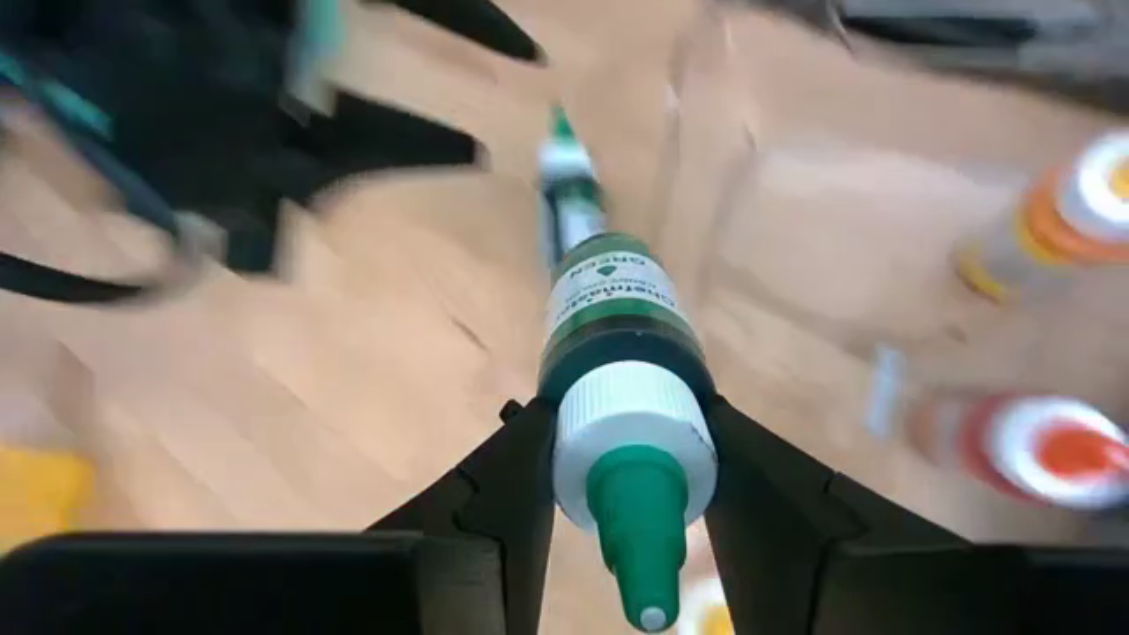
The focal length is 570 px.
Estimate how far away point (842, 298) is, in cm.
26.9
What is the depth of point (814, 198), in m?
0.28
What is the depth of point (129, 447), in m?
0.42
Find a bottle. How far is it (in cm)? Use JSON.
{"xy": [1064, 235], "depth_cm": 17.5}
